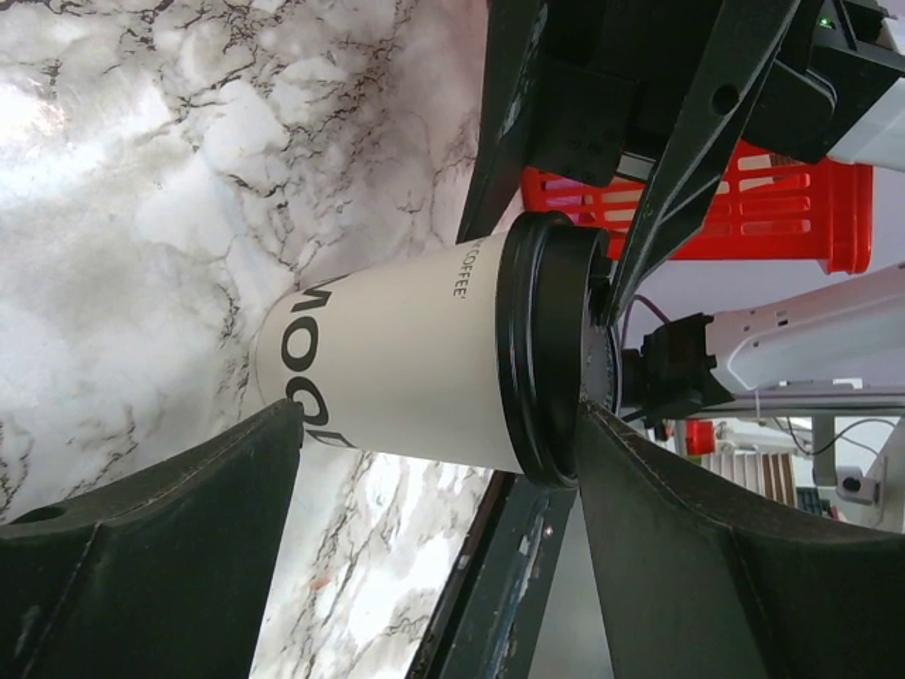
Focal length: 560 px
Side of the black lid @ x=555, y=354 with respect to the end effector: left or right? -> right
